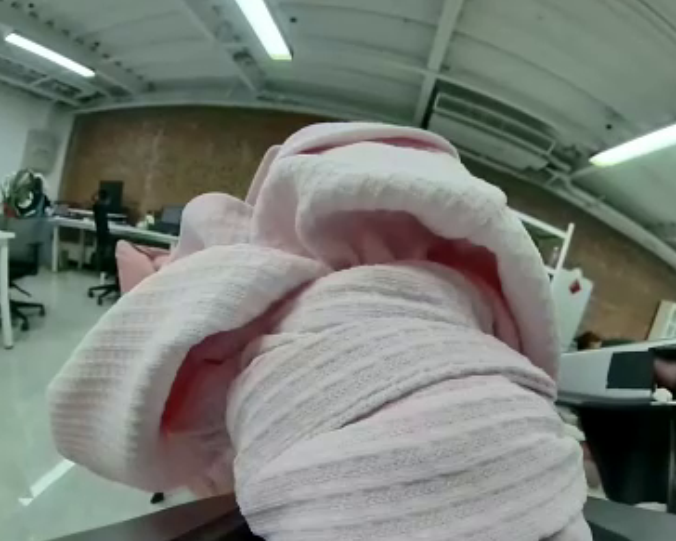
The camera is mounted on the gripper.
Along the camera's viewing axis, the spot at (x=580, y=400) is 3.6 inches out.
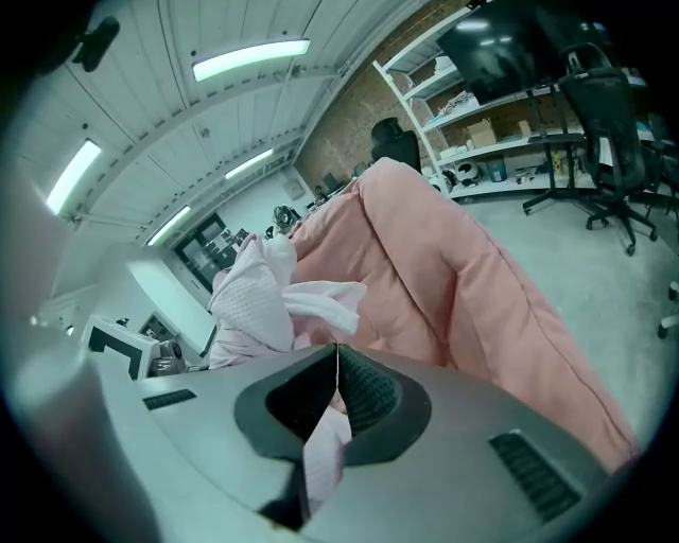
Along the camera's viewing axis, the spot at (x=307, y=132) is 128.8 inches out.
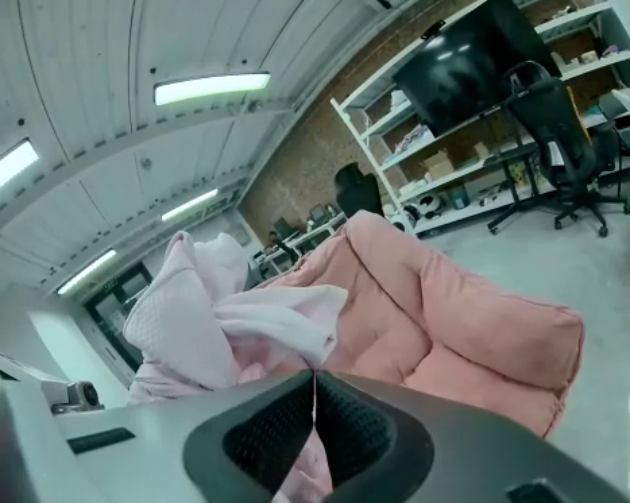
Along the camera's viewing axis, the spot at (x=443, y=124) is 61.7 inches out.
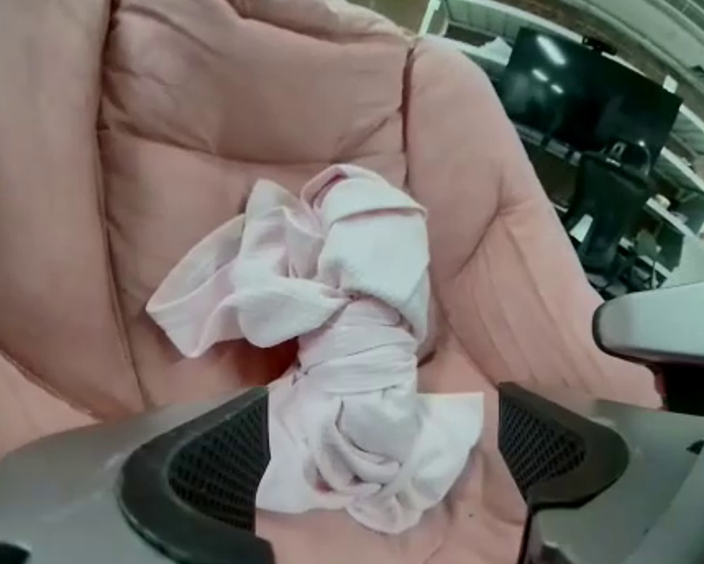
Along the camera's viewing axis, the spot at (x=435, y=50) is 11.0 inches out.
